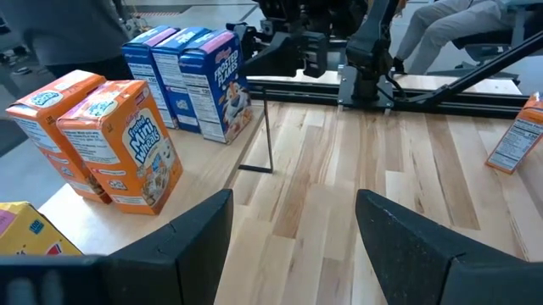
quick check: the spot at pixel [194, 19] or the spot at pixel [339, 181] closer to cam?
The spot at pixel [339, 181]
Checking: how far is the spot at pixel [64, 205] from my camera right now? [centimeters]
30.6cm
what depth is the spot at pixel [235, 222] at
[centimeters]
45.1cm
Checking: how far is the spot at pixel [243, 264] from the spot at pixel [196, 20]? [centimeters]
425.2cm
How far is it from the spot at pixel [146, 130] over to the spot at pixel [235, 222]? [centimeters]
24.0cm
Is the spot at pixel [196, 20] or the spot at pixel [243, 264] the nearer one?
The spot at pixel [243, 264]
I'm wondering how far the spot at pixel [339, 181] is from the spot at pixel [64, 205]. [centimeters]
40.5cm
